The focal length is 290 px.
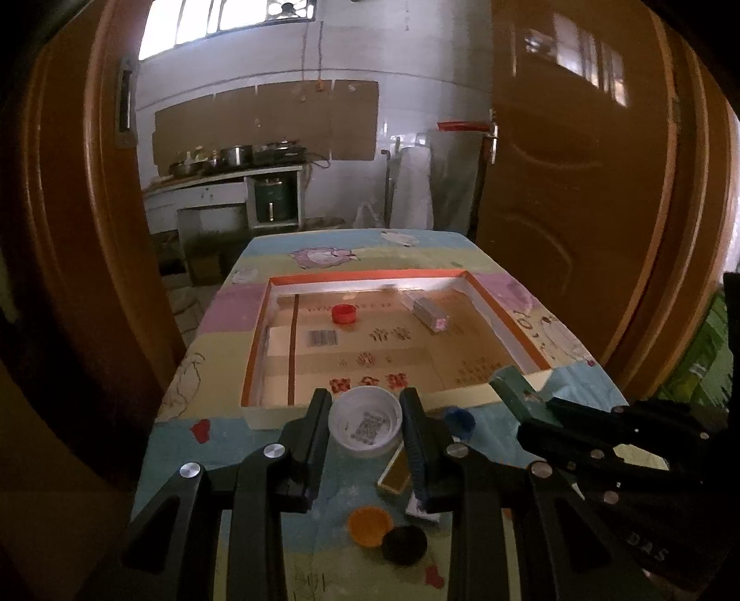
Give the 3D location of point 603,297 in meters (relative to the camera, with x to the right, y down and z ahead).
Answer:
(0.563, -0.062, 0.501)

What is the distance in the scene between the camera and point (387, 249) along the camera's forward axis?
57.0cm

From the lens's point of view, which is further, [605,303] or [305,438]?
[605,303]

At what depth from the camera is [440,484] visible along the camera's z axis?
0.068 m

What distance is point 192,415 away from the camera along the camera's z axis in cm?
22.2

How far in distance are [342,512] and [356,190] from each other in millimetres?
2153

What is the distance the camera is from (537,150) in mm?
659

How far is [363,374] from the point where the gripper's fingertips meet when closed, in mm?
153

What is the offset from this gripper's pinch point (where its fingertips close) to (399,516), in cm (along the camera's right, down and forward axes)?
(2.4, 10.3, 3.8)

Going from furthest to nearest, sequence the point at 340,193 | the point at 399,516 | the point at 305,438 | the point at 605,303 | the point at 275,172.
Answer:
the point at 340,193 > the point at 275,172 > the point at 605,303 > the point at 399,516 > the point at 305,438

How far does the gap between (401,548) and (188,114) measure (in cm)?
255.3

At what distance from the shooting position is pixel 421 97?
5.360 ft

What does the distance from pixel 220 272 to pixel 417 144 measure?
1741 mm

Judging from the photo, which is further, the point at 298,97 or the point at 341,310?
the point at 298,97

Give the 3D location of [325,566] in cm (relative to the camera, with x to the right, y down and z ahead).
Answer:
(-2.7, 16.0, 13.5)

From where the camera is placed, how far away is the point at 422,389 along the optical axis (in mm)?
269

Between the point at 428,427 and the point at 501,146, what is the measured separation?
117.0cm

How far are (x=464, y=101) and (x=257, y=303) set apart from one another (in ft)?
7.782

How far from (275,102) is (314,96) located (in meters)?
0.283

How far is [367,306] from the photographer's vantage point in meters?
0.383

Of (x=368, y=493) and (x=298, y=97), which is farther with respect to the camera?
(x=298, y=97)

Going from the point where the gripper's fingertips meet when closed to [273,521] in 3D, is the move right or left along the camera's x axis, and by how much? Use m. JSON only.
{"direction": "left", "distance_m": 0.022}

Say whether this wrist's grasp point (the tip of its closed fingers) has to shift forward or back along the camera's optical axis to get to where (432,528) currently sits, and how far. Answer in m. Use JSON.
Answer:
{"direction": "forward", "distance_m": 0.029}

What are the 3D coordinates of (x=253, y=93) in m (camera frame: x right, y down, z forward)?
(-0.827, -1.679, 1.436)

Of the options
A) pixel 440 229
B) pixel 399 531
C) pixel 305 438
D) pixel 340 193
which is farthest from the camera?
pixel 340 193

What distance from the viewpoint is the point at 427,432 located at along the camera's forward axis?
0.290 ft

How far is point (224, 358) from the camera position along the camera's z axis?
0.946ft
